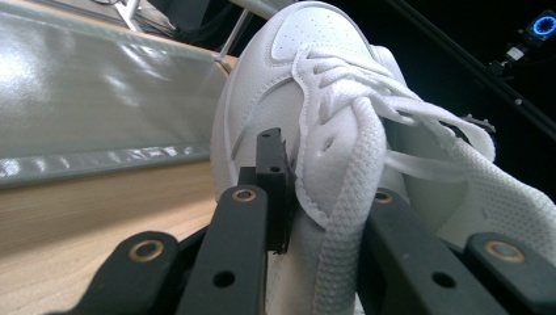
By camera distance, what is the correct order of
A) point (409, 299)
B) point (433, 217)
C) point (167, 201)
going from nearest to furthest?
point (409, 299) < point (433, 217) < point (167, 201)

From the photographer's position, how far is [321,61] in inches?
5.26

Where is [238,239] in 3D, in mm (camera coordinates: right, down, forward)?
(-9, 17, 61)

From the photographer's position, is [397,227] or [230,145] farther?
[230,145]

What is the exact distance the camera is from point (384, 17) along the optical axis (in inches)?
46.82

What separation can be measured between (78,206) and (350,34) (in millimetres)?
251

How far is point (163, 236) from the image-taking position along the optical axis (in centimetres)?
6.3

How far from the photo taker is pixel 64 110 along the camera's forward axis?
288 millimetres

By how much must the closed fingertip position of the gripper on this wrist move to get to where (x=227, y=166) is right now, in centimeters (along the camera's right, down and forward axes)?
(-3.7, -0.3, 4.0)

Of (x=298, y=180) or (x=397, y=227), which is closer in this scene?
(x=397, y=227)

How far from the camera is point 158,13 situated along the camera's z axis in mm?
2078

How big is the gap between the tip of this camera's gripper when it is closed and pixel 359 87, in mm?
40

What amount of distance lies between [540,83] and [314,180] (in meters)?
1.389

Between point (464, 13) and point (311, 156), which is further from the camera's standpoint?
point (464, 13)

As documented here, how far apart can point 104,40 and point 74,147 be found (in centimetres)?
22.5

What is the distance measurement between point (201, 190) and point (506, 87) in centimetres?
123.8

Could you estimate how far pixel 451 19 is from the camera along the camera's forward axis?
1.117 m

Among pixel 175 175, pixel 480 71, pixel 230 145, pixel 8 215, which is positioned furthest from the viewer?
pixel 480 71

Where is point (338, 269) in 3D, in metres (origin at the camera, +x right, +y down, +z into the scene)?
(0.015, 0.028, 0.072)

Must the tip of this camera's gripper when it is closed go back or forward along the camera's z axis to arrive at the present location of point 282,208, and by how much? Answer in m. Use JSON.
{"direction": "back", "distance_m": 0.028}

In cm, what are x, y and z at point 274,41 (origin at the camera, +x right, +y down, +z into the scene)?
(-0.2, -6.9, 16.8)

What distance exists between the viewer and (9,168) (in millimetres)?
220

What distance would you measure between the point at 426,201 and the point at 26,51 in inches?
16.15

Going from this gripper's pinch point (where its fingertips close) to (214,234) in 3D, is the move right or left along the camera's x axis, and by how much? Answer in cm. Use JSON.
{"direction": "left", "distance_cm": 2.3}

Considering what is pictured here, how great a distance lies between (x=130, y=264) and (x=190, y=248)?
0.015 meters

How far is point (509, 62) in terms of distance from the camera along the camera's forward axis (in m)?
1.071

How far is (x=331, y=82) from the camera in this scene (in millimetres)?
111
